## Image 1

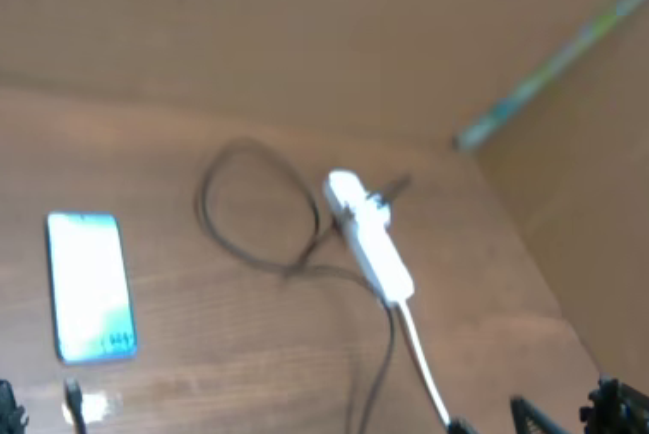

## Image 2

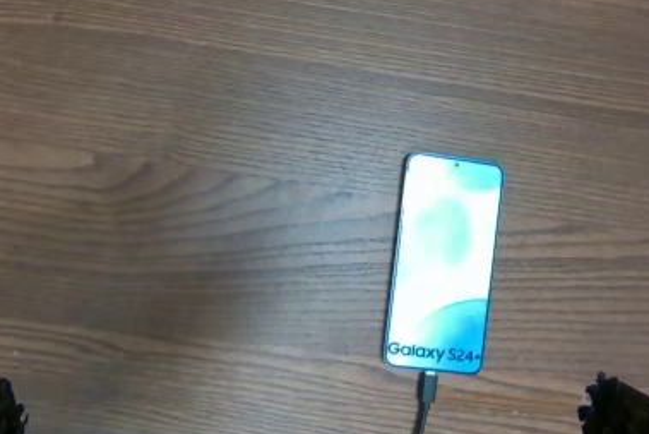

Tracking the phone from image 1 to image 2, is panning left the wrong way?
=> Yes
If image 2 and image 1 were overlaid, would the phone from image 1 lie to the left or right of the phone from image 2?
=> Left
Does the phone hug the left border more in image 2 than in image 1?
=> No
